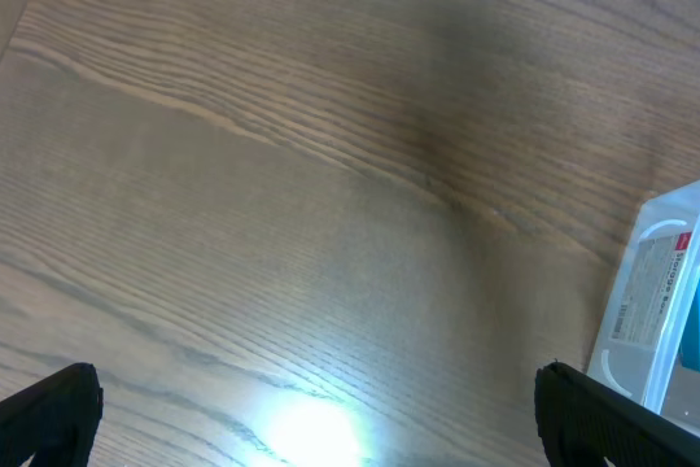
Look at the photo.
what move, relative to the hand itself, reaches the container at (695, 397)
Use inches. Just the number. Use signs: + is right and up and forward.
=> 11.1, -7.2, 6.4
